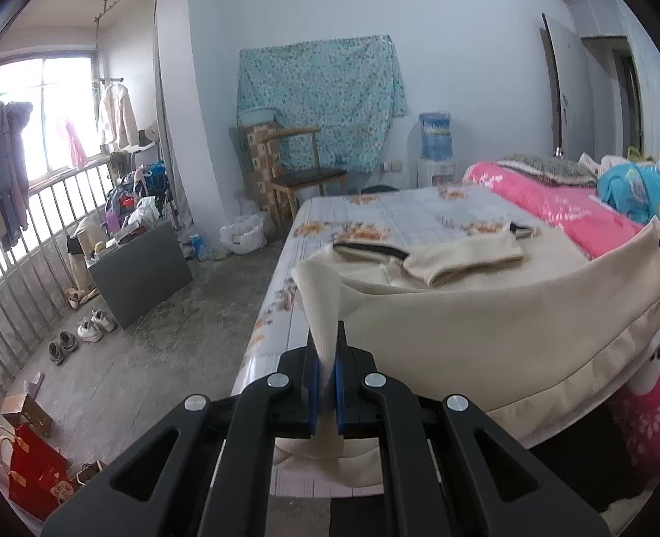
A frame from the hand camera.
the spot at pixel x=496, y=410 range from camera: 4.6 in
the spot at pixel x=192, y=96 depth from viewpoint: 49.1 in
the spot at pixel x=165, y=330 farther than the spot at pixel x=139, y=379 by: 10.2 in
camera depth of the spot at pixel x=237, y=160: 72.9 in
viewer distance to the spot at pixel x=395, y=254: 14.7 in
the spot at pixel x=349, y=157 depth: 77.4 in
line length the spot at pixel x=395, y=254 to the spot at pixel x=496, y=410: 10.9 in
